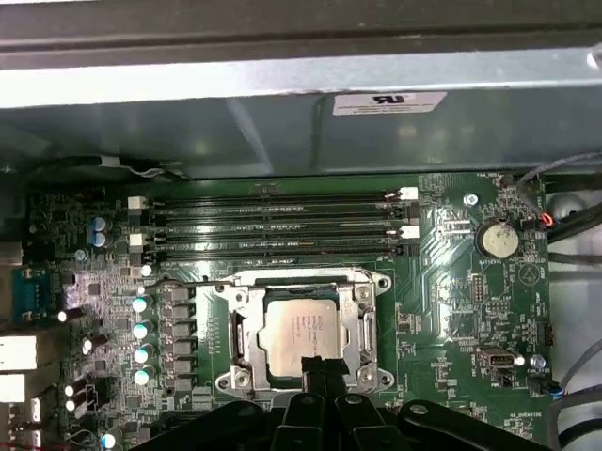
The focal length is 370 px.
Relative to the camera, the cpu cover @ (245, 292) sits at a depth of 8.3 inches.
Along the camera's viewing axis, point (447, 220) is 8.4 inches out.
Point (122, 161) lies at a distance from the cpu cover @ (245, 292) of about 3.7 inches.
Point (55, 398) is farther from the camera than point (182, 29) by 5.8 inches.
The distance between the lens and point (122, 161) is 7.1 inches.
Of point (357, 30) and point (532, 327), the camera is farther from point (532, 327).
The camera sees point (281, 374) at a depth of 8.1 inches.
